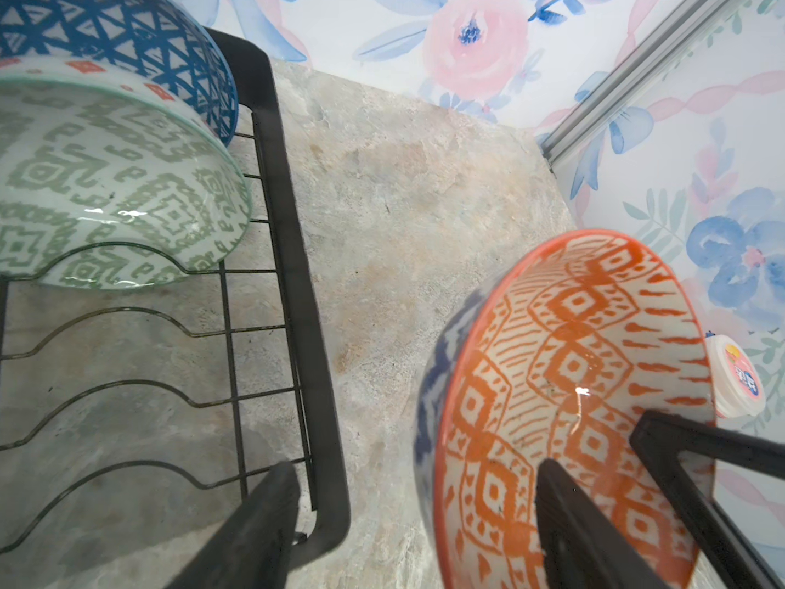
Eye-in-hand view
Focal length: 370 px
Relative to my gripper, is the white bowl seen at (55, 155) on the left or the right?
A: right
B: left
Answer:
B
You're trying to reach the blue flower bowl seen at (22, 2). Move left or right?
A: left
B: right
Answer:
A
What's the vertical misalignment between the gripper heading and the white bowl seen at (55, 155), seen in the wrist cam?
A: 5.4 cm down
B: 5.4 cm up
Answer:
B
how far r the fingers from the dish rack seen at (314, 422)
A: 22.9 cm
B: 11.1 cm
C: 47.1 cm
Answer:
B
Along the gripper's forward direction, how far do the fingertips have left to the white bowl seen at (55, 155)?
A: 21.0 cm
B: 12.6 cm
Answer:
B
Please tell me how far I should go up or down in the gripper frame to center on the blue flower bowl seen at (22, 2).
A: 11.6 cm up
B: 11.6 cm down
Answer:
A
How much further along its pointing direction must the tool tip go to reach the level of the blue flower bowl seen at (22, 2)?
A: 15.8 cm
B: 8.9 cm
Answer:
A
